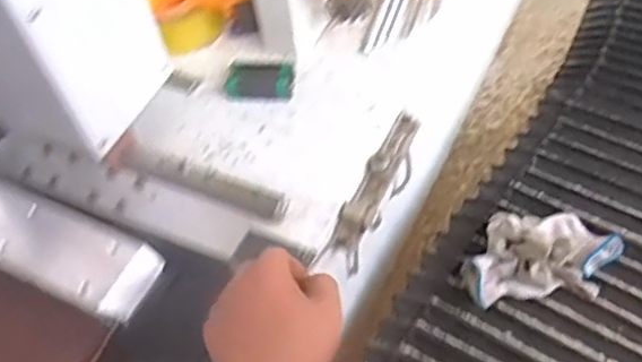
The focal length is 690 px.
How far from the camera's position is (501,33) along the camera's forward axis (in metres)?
1.35

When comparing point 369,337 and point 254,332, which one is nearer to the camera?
point 254,332

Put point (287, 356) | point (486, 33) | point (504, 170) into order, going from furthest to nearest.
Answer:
point (486, 33), point (504, 170), point (287, 356)

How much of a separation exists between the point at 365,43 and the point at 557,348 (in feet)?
1.46

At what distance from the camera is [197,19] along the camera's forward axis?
937mm

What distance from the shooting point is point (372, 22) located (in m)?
0.91

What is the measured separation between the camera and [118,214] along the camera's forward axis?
700 mm

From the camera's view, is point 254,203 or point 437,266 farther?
point 437,266

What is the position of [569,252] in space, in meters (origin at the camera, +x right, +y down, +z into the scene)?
(0.290, 0.084, 0.797)

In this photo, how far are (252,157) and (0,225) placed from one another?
274mm

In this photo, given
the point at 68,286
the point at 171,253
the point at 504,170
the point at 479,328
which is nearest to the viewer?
the point at 68,286

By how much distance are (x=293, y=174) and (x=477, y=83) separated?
62.4cm

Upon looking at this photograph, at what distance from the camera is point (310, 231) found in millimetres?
717

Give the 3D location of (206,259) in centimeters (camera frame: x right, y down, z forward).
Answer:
(-11.0, 7.6, 66.4)

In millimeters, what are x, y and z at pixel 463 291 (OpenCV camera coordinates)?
(176, 136, 844)

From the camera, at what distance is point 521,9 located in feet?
4.52

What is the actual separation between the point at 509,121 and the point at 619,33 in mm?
239

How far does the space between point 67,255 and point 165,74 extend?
0.29 metres

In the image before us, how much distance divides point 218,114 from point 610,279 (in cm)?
52.1

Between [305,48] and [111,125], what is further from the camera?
[305,48]

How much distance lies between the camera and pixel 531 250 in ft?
2.68

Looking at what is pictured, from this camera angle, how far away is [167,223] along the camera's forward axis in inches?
26.99

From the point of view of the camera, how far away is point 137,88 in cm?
79.1
